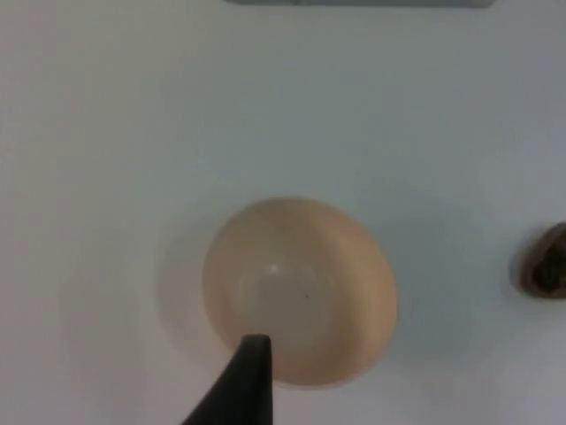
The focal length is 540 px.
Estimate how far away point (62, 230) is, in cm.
43.5
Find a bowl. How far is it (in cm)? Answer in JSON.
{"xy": [299, 290], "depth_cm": 45.6}
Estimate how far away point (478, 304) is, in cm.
49.8
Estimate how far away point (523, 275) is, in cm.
51.7
